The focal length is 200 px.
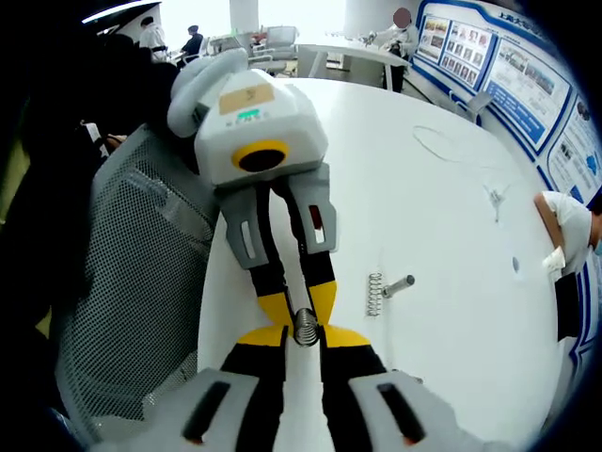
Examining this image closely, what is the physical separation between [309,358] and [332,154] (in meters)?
0.320

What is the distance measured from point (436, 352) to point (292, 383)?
0.621ft

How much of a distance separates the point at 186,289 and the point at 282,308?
0.164 m

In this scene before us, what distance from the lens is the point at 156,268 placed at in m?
0.183

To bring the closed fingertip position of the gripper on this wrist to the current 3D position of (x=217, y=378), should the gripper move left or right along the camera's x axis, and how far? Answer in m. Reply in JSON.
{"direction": "left", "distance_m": 0.033}

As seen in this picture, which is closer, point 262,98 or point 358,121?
point 262,98

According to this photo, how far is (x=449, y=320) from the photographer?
0.665 feet

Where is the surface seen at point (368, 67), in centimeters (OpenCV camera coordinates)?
(91.6, -236.9, 199.9)

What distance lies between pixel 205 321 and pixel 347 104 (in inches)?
22.76

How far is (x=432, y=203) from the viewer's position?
298 mm

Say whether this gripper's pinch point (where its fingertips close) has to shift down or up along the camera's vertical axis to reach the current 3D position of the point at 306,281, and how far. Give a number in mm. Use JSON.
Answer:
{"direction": "up", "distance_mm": 26}

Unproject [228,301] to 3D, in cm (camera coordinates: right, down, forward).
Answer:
(-9.0, 8.2, 21.2)

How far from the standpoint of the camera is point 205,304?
0.684 feet

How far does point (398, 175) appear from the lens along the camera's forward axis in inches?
12.75

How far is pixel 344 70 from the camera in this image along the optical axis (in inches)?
98.94

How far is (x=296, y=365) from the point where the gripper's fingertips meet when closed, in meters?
0.101

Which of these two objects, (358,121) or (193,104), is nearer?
(193,104)

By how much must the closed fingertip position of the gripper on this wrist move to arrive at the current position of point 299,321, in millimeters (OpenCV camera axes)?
(-7, 0, 2)

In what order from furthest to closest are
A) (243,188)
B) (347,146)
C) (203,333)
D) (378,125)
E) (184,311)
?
(378,125)
(347,146)
(184,311)
(203,333)
(243,188)

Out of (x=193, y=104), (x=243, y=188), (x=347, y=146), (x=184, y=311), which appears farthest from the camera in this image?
(x=347, y=146)

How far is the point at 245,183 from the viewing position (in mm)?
127

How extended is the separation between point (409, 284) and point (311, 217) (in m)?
0.121

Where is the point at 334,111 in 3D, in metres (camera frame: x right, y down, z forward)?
(0.075, -0.302, 0.426)

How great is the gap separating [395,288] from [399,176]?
0.221m

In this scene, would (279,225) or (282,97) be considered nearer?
(282,97)

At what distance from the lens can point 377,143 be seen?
36.8 cm

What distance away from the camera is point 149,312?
0.523ft
